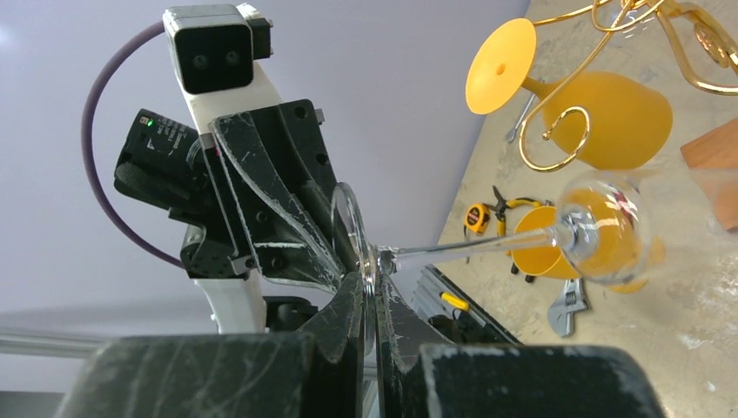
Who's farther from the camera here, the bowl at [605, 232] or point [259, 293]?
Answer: I think point [259, 293].
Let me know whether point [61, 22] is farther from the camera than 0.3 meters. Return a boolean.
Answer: True
